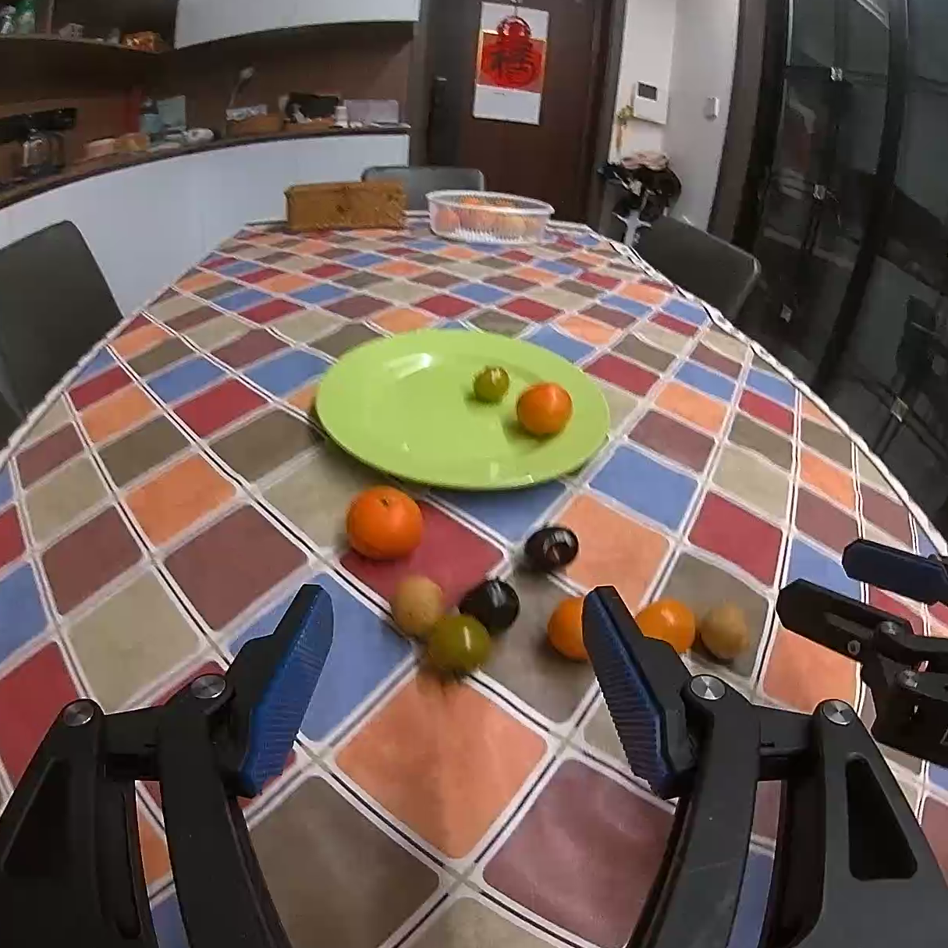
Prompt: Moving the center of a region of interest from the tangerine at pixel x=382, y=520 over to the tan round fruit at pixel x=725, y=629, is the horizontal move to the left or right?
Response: Right

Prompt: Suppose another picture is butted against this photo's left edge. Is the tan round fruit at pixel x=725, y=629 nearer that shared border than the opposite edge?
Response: No

